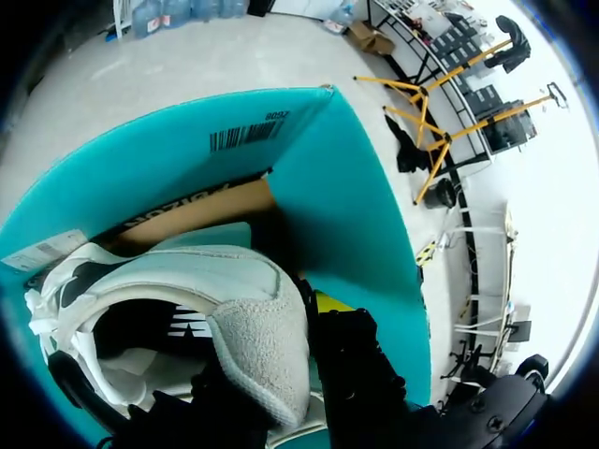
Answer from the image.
Guess how far the surface at [415, 353] is from the lens. Answer: Approximately 10.4 centimeters.
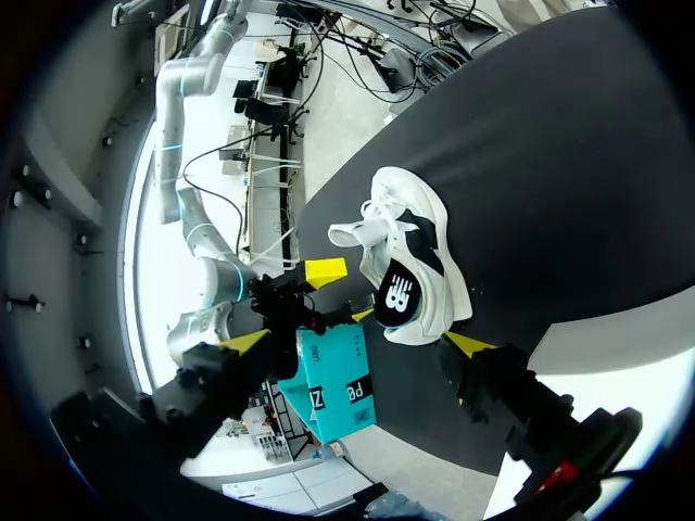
Guess how far the shoe at [418, 266] is from the lens. Answer: Approximately 26.8 centimeters.
